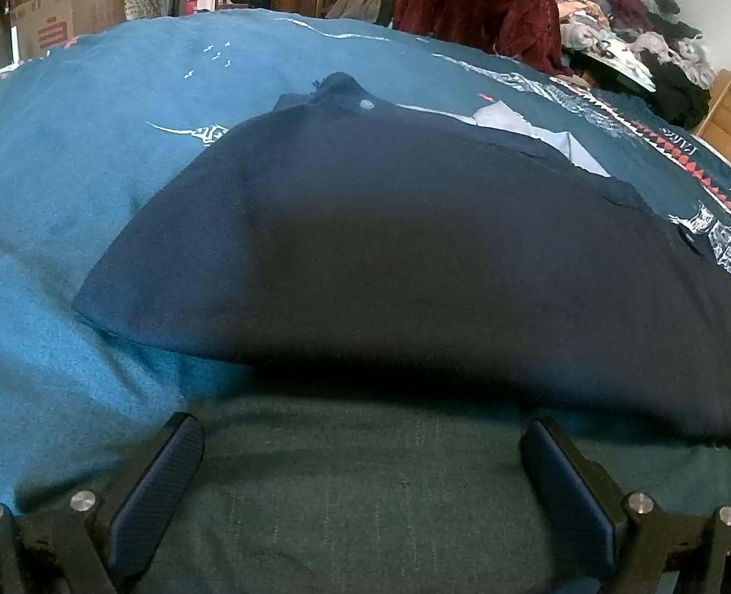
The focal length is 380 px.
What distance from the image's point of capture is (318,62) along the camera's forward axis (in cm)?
36.0

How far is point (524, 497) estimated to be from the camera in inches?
3.73

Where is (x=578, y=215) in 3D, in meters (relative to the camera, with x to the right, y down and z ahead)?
(0.119, -0.047, 0.184)

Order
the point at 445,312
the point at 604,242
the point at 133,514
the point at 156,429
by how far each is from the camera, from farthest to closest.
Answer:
the point at 604,242
the point at 445,312
the point at 156,429
the point at 133,514

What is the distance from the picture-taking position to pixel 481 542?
0.084m

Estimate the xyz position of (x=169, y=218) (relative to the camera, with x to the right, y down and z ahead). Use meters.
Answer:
(-0.071, -0.029, 0.122)

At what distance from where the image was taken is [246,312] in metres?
0.105

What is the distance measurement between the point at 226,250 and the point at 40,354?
0.073 metres

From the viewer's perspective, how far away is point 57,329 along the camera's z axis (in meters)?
0.090

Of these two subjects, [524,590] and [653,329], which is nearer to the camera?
[524,590]

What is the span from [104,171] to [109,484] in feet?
0.536

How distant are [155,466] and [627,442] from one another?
0.547ft

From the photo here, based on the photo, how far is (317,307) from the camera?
0.365 feet

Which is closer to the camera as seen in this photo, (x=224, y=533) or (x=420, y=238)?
(x=224, y=533)

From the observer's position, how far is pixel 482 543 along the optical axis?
0.084 m

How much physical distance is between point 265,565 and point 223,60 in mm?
414

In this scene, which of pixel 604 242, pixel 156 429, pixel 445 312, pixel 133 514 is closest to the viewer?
pixel 133 514

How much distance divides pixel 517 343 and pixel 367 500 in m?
0.068

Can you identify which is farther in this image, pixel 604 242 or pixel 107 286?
pixel 604 242

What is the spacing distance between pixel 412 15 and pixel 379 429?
4.738ft

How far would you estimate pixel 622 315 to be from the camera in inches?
5.47

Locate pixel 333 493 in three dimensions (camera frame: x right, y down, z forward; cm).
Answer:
(-0.8, 5.2, 9.0)

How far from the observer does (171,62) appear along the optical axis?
0.295 metres
